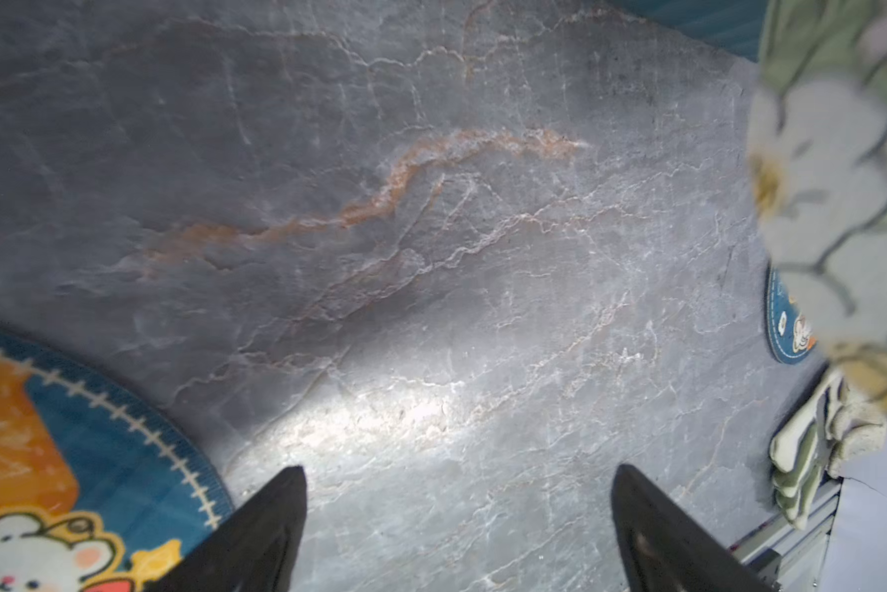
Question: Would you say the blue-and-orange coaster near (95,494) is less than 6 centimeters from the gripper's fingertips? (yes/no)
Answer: no

